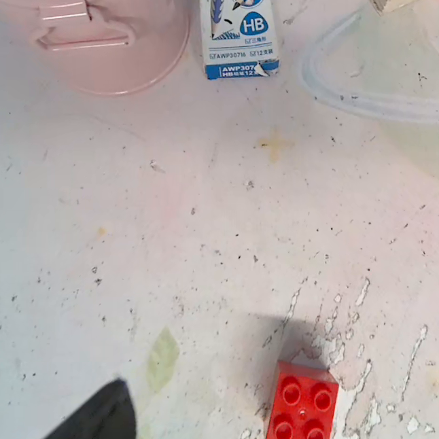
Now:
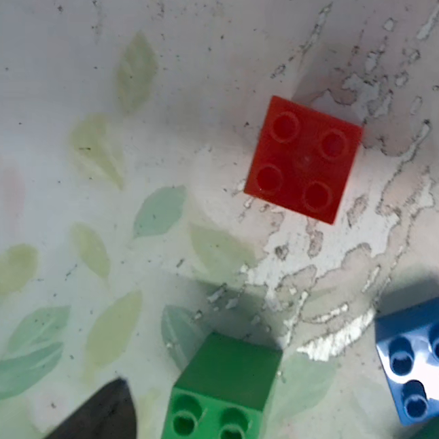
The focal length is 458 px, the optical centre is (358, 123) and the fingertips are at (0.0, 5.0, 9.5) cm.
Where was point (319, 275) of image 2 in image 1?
out of view
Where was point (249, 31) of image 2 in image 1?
[245, 316]
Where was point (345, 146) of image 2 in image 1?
[330, 398]
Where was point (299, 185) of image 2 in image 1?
[303, 433]
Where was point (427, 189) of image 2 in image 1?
[375, 410]
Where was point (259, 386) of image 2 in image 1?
out of view
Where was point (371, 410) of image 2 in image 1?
out of view
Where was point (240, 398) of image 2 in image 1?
out of view
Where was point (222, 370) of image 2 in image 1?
out of view
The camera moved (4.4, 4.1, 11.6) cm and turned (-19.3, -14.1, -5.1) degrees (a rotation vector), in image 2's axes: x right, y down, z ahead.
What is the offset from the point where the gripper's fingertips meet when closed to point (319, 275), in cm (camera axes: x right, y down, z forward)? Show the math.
In image 1: out of view, so can't triangulate
Depth ≈ 18.9 cm
Right of the camera ≈ -1.6 cm
Down from the camera ≈ 5.8 cm
From the fingertips = (right, down, depth) - fingertips = (-1.6, 5.8, 18.9) - (0.0, 5.0, 9.5) = (-1.6, 0.8, 9.4) cm
Is that point where the fingertips would close? no
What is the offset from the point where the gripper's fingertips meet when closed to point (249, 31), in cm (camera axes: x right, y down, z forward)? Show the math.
In image 1: (245, 316)
Lens distortion: small, but non-square pixels can throw off triangulation
Depth ≈ 18.5 cm
Right of the camera ≈ -4.4 cm
Down from the camera ≈ -3.5 cm
From the fingertips = (right, down, depth) - fingertips = (-4.4, -3.5, 18.5) - (0.0, 5.0, 9.5) = (-4.4, -8.5, 9.0) cm
Is that point where the fingertips would close? no
